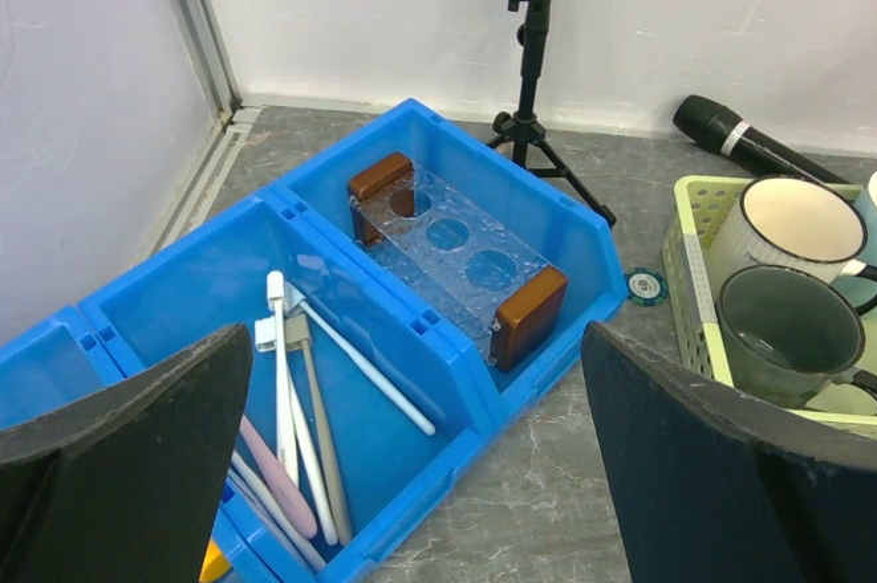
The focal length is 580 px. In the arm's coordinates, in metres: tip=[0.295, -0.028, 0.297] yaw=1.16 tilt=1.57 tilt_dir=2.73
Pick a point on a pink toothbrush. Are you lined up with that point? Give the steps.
Pink toothbrush: pixel (287, 496)
Spot straight below the gripper: (421, 573)
Offset right in the picture ≈ -0.090 m
Offset up in the picture ≈ 0.044 m
Picture right, in the arm's axes = (cos(yaw), sin(yaw)) = (cos(1.16), sin(1.16)) = (0.399, 0.917)
Picture up, in the arm's axes = (-sin(yaw), cos(yaw)) = (-0.917, 0.399)
Move = offset right × picture right + offset up × picture up = -0.090 × (0.399, 0.917) + 0.044 × (-0.917, 0.399) = (-0.076, -0.065) m
Target = tip + move = (0.295, -0.028) + (-0.076, -0.065) = (0.219, -0.093) m
Distance to move = √((-0.076)² + (-0.065)²) = 0.100 m
Lined up (within 0.02 m)? 0.100 ≥ 0.02, so no
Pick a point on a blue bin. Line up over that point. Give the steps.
Blue bin: pixel (52, 365)
Spot straight below the gripper: (421, 573)
Offset right in the picture ≈ -0.241 m
Offset up in the picture ≈ 0.107 m
Picture right, in the arm's axes = (cos(yaw), sin(yaw)) = (cos(1.16), sin(1.16)) = (0.399, 0.917)
Picture up, in the arm's axes = (-sin(yaw), cos(yaw)) = (-0.917, 0.399)
Move = offset right × picture right + offset up × picture up = -0.241 × (0.399, 0.917) + 0.107 × (-0.917, 0.399) = (-0.194, -0.178) m
Target = tip + move = (0.295, -0.028) + (-0.194, -0.178) = (0.101, -0.206) m
Distance to move = √((-0.194)² + (-0.178)²) = 0.263 m
Already lined up (within 0.02 m)? 0.263 ≥ 0.02, so no
